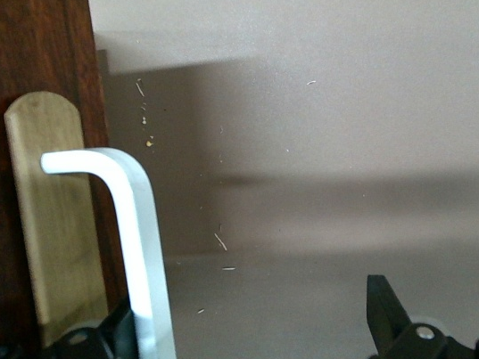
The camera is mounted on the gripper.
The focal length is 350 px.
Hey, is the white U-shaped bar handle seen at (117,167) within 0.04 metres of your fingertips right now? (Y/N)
N.
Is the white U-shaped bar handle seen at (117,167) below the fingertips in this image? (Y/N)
N.
